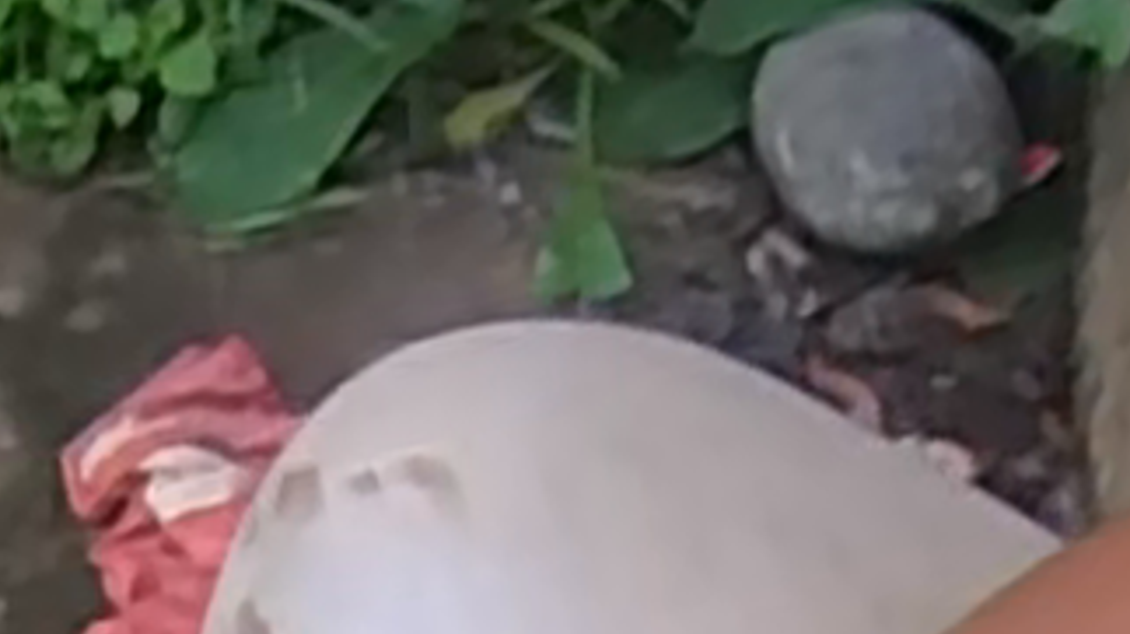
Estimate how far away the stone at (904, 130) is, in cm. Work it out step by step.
Edges: (750, 130), (1021, 130)
Physical span ≈ 12.0 cm
Apparent span = 1021 − 750 = 271 px
Focal length ≈ 2680 px
Distance from the camera = focal length × physical span / apparent span = 2680 × 12.0 / 271 = 118.7 cm
